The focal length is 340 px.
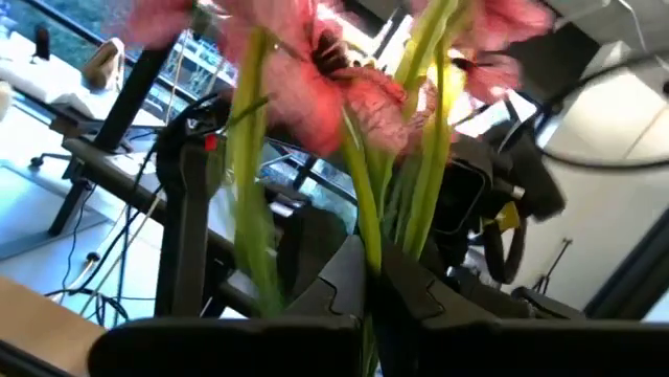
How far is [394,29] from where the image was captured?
8.610 ft

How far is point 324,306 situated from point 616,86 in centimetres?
375.6

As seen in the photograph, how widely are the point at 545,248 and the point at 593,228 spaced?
43.6cm

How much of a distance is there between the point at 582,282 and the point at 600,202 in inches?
29.78

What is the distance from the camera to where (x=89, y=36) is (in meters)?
2.665

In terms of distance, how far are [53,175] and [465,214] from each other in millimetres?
2965

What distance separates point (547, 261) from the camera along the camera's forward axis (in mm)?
3176

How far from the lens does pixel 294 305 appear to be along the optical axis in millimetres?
63

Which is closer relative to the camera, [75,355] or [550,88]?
[75,355]

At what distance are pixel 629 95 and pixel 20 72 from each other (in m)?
4.087

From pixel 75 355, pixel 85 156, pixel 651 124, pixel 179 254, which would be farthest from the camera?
pixel 651 124

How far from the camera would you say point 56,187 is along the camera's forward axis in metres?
2.233

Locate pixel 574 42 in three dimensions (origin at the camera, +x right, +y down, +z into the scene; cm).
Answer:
(193.3, -122.1, 273.1)

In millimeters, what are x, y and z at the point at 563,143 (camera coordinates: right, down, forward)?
(2015, -428, 2984)

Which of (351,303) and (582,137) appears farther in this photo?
(582,137)

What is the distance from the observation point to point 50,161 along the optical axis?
2.460 meters

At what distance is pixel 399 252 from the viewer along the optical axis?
0.088 meters

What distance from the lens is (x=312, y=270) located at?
0.158 metres

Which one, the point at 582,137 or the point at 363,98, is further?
the point at 582,137

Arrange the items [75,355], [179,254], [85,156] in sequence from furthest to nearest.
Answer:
[85,156]
[75,355]
[179,254]

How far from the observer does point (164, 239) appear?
0.387m

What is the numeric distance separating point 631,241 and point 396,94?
154.43 inches

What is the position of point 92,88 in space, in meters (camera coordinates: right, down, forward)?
(-1.322, -0.558, 1.803)
